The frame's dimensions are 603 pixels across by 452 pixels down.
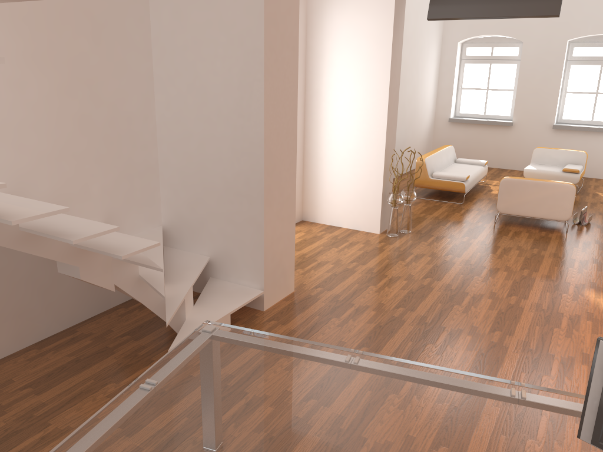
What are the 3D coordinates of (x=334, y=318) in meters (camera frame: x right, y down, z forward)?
(0.27, 0.76, 4.32)

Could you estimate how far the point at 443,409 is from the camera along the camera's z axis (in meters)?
1.97

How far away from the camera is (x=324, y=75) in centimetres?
644

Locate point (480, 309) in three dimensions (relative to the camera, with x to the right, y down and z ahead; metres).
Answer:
(1.56, 0.73, 4.53)

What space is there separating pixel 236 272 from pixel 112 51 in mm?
2008

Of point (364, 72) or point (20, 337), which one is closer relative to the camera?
point (20, 337)

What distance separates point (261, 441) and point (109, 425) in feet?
1.78

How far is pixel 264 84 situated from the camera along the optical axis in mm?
3889

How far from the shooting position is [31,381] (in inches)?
133

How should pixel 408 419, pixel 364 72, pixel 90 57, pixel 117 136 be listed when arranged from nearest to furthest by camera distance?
1. pixel 408 419
2. pixel 90 57
3. pixel 117 136
4. pixel 364 72

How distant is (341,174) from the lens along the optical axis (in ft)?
21.8

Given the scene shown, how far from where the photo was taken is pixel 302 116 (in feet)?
21.8

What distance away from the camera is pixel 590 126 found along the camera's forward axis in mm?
10311

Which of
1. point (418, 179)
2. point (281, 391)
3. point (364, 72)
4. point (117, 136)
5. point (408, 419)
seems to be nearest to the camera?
point (408, 419)

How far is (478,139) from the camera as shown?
1142 cm

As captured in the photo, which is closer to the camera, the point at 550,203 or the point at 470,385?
the point at 470,385

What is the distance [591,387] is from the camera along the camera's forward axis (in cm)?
170

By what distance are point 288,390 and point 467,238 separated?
4.91m

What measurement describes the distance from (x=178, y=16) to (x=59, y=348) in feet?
8.79

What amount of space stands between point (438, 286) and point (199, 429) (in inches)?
142

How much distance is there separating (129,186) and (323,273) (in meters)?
2.05

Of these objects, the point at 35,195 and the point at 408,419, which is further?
the point at 35,195

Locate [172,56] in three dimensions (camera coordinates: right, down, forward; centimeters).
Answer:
(-105, -138, 425)
